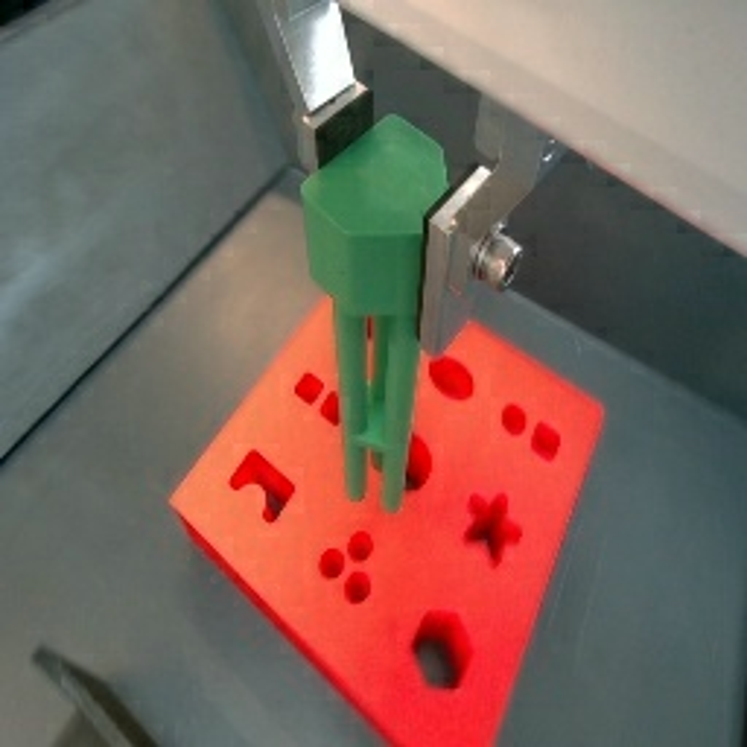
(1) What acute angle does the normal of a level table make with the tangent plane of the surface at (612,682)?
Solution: ~90°
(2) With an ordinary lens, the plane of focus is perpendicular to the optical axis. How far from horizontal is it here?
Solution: ~36°
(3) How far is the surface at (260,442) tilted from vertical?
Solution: ~89°
